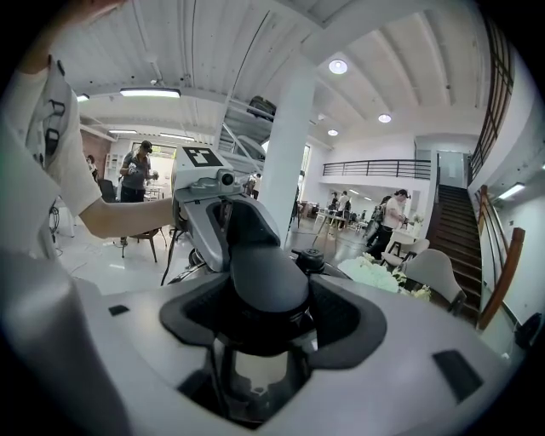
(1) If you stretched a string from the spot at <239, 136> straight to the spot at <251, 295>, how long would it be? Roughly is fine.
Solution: ~133 cm
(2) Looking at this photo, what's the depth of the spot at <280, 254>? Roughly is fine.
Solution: ~12 cm
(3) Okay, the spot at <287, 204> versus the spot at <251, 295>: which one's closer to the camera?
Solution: the spot at <251, 295>
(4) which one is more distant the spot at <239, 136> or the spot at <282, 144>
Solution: the spot at <239, 136>
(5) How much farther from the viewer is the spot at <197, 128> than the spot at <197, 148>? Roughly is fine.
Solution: ~310 cm
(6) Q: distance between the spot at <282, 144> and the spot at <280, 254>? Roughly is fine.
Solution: ~98 cm
